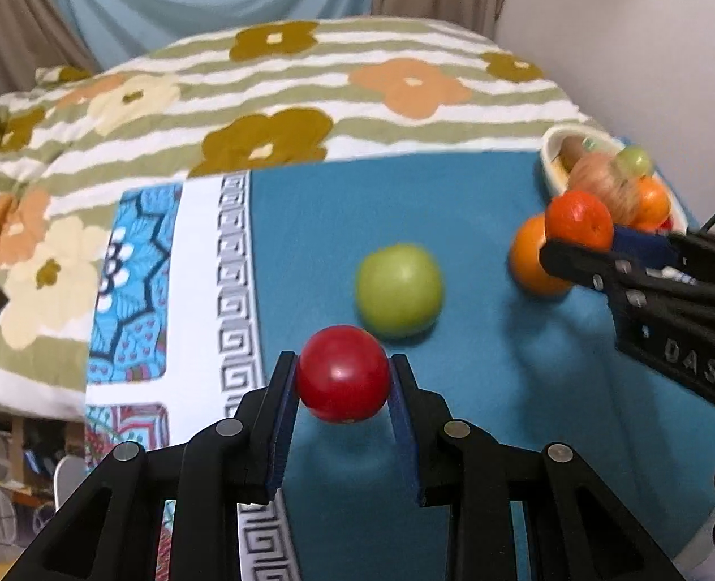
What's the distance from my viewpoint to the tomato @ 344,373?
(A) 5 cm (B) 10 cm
(B) 10 cm
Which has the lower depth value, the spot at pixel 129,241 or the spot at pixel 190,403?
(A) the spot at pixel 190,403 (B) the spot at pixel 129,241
(A) the spot at pixel 190,403
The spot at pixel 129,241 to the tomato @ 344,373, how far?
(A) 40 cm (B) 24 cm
(B) 24 cm
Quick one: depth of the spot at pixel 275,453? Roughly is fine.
7 cm
